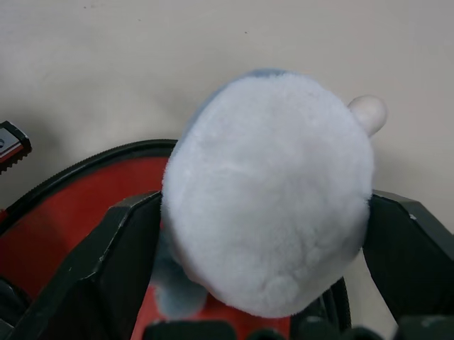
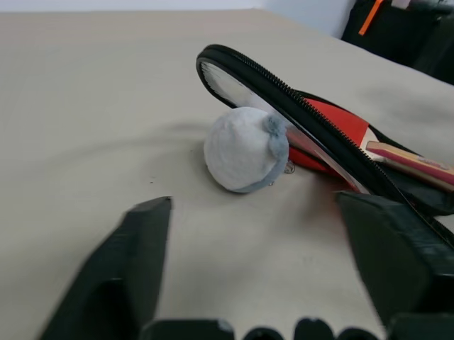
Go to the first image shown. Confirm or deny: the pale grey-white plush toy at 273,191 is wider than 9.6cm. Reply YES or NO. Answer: NO
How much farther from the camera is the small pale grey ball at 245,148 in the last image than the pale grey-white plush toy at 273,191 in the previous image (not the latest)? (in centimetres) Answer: 11.5cm
